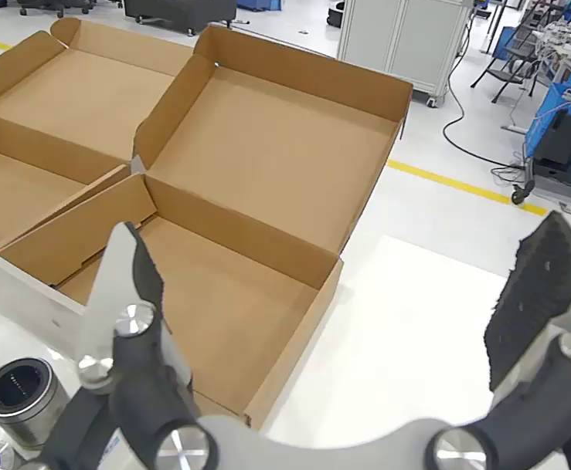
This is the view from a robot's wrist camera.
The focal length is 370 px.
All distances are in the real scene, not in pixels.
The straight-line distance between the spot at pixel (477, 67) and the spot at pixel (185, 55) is 4.197 m.
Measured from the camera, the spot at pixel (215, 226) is 0.528 m away.
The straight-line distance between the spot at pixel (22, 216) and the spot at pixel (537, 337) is 0.643 m.
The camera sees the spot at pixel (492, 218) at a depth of 1.714 m.
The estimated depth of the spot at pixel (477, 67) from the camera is 3.775 m.
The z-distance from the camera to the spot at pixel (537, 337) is 0.075 m.
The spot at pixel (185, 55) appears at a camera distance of 0.670 m.
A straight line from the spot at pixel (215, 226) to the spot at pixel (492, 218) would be 1.631 m long.
